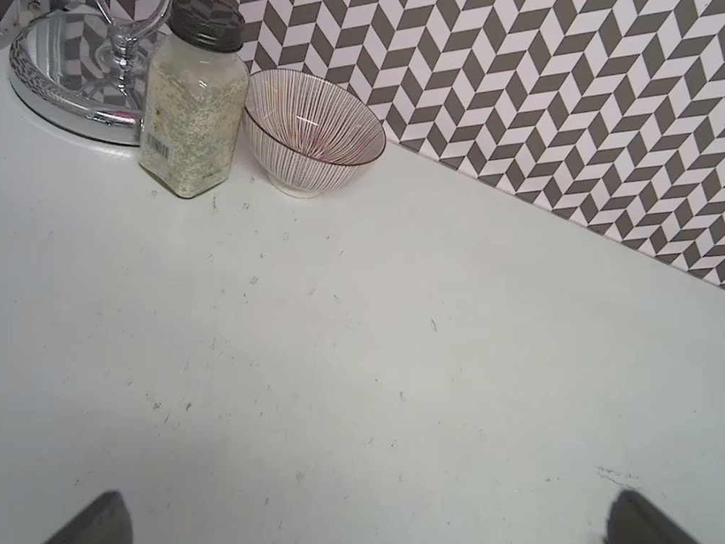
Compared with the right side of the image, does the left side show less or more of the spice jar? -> more
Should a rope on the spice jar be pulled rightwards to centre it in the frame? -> yes
